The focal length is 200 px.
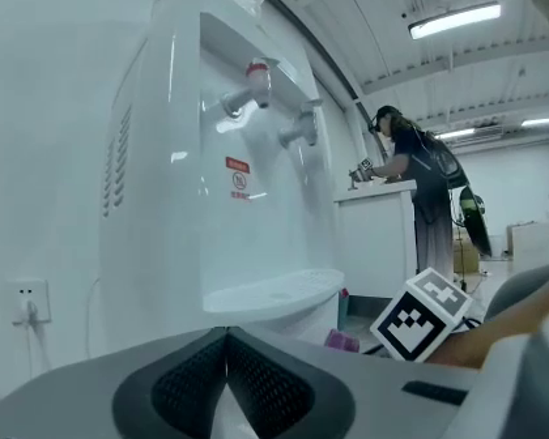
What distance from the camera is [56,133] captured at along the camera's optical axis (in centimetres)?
24.8

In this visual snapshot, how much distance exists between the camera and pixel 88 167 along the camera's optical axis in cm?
30.8

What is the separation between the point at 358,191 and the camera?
1.186 m

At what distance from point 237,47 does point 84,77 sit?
0.461 meters

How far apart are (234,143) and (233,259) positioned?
0.123 metres

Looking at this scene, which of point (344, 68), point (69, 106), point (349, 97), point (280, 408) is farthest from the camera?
point (349, 97)

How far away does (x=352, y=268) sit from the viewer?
125.0cm

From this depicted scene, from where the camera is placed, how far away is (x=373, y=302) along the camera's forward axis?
49.07 inches

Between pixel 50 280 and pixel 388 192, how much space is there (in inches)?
55.71

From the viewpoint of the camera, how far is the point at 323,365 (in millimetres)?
65

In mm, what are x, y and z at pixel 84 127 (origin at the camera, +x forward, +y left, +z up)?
(301, 424, 230)

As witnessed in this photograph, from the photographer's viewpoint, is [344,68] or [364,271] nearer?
[364,271]

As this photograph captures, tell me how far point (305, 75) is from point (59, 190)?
5.977ft

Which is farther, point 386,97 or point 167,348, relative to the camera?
point 386,97

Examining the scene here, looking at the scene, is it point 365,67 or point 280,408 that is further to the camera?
point 365,67

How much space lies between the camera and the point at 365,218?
1.189 m

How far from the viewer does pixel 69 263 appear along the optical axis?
25.8 cm

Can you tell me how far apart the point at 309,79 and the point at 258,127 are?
171.1cm

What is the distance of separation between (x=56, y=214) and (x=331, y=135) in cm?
261.2

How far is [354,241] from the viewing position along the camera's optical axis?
1.233 m

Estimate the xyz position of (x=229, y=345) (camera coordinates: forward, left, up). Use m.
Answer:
(0.090, 0.021, -0.067)

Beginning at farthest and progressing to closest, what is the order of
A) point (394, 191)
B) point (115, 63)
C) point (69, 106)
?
point (394, 191)
point (115, 63)
point (69, 106)

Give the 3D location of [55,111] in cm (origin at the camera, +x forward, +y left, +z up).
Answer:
(24.3, 47.3, 26.5)
